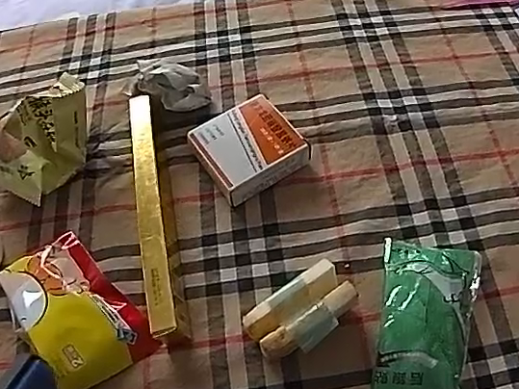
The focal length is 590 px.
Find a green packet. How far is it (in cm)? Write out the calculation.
Location: (427, 285)
Opposite edges: (380, 329), (467, 338)
Size in pixels = √((467 − 380)² + (338 − 329)²) = 87 px
Real size ≈ 4.0 cm
Distance from the camera = focal length × real size / size in pixels = 590 × 4.0 / 87 = 27.1 cm
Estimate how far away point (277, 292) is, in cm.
26.2
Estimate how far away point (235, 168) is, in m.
0.31
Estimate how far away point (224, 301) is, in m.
0.28
